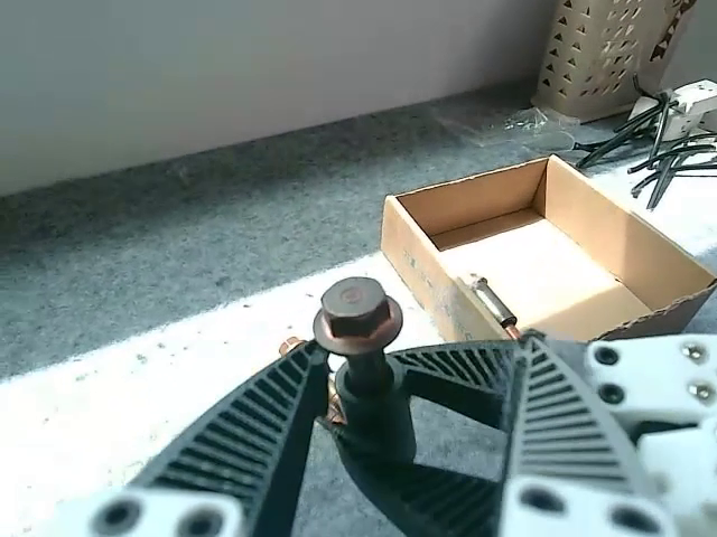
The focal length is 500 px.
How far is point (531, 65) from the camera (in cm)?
61.1
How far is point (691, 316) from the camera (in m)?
0.314
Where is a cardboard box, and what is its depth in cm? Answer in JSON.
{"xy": [584, 271], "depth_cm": 37.5}
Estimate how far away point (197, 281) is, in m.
0.354
